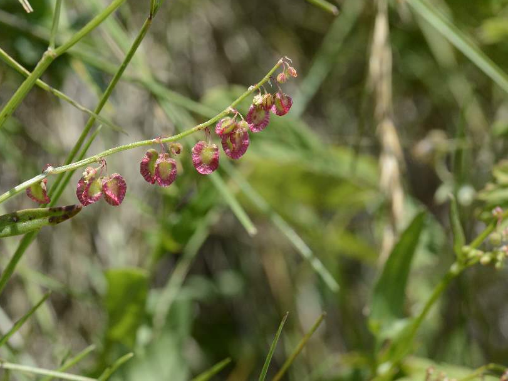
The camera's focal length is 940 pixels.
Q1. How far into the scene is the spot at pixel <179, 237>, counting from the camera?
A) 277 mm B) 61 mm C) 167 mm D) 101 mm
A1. C

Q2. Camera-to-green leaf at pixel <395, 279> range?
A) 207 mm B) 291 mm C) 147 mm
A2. C

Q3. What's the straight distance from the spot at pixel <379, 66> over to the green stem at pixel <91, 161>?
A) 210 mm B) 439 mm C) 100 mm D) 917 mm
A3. C

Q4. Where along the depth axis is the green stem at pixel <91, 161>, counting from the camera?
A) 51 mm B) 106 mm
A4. B

